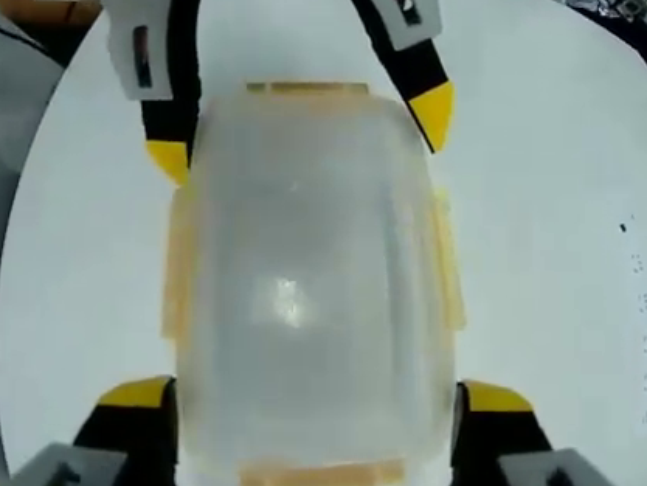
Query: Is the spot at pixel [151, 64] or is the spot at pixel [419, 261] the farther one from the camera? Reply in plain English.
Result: The spot at pixel [419, 261], by depth.
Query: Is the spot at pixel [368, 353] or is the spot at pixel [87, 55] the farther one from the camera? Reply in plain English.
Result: The spot at pixel [87, 55], by depth.
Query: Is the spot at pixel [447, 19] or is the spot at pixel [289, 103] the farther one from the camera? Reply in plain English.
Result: The spot at pixel [447, 19], by depth.
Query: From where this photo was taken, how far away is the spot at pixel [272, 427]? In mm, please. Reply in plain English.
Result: About 127 millimetres from the camera.
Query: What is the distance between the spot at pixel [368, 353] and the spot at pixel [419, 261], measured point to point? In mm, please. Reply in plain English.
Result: My estimate is 51 millimetres.
